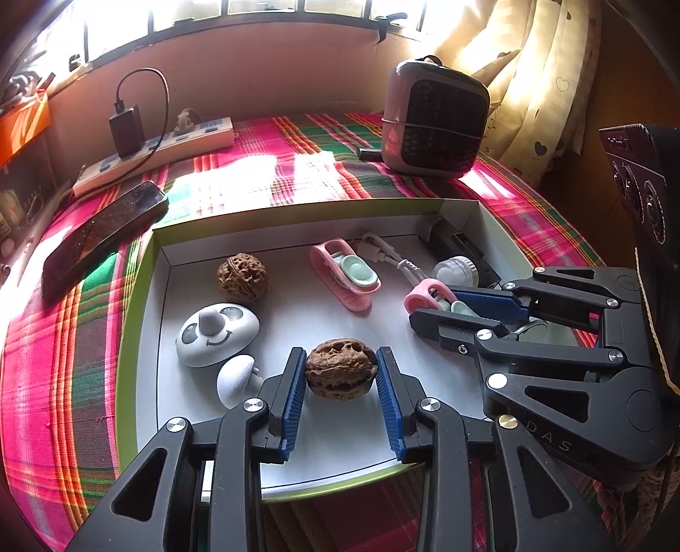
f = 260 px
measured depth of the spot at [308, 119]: 377mm
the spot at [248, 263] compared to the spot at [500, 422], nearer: the spot at [500, 422]
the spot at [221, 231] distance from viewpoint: 147mm
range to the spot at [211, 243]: 151mm
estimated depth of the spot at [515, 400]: 68mm
